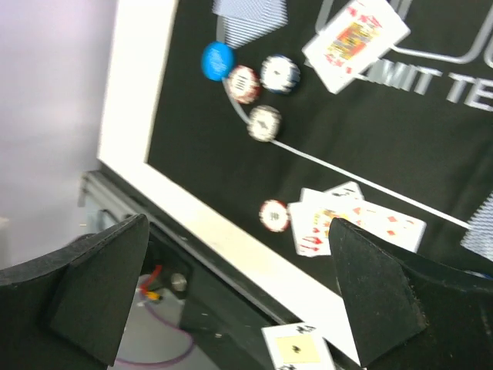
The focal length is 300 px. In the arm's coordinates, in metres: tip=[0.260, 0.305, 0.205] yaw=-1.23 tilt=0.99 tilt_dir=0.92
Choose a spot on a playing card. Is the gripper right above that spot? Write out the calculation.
Playing card: pixel (296, 346)
Spot straight below the gripper: (369, 188)
Offset right in the image ≈ -0.079 m
Offset up in the image ≈ -0.204 m
Image right, in the arm's axes = (cos(yaw), sin(yaw)) = (cos(-1.23), sin(-1.23)) = (0.334, -0.942)
Image up, in the arm's axes = (-sin(yaw), cos(yaw)) = (0.942, 0.334)
Move = offset right × image right + offset up × image up = -0.079 × (0.334, -0.942) + (-0.204) × (0.942, 0.334) = (-0.219, 0.006) m
New position = tip + move = (0.260, 0.305) + (-0.219, 0.006) = (0.041, 0.311) m
Length of the move = √((-0.219)² + 0.006²) = 0.219 m
Lined up (within 0.02 m)? 0.219 ≥ 0.02, so no
